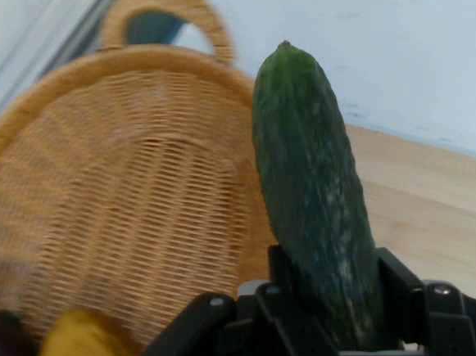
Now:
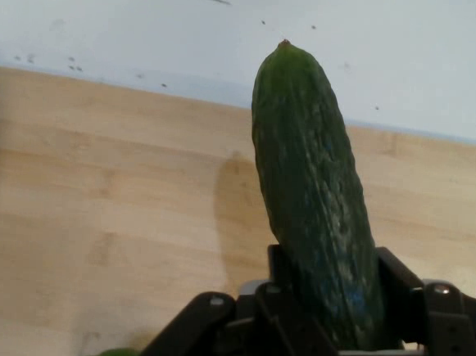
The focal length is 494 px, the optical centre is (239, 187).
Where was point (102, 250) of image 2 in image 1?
hidden
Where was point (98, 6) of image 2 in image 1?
[386, 54]
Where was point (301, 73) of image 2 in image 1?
moved
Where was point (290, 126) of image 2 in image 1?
moved
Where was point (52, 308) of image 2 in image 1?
hidden
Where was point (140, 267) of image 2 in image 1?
hidden
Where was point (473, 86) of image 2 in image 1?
out of view
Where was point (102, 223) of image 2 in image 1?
hidden
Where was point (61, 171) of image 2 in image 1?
hidden
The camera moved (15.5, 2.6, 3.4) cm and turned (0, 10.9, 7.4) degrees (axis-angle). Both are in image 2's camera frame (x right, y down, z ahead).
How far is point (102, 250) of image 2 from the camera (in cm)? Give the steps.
Same point in image 1: hidden, so can't triangulate
Depth by eye ≈ 35.8 cm
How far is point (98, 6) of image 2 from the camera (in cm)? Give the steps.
Same point in image 1: (386, 54)
Lens distortion: small
Without the rotation = (386, 54) rotated by (0, -10.9, -7.4) degrees = (271, 47)
Shift in x = 271 - 98 = 173 px
Pixels from centre = 271 - 239 = 32 px
Depth = (focal length × move right - pixels from centre × move ahead) / shift = (494 × 15.5 - 32 × 3.4) / 173 = (7657 - 108.8) / 173 = 7548.2 / 173 = 43.6 cm
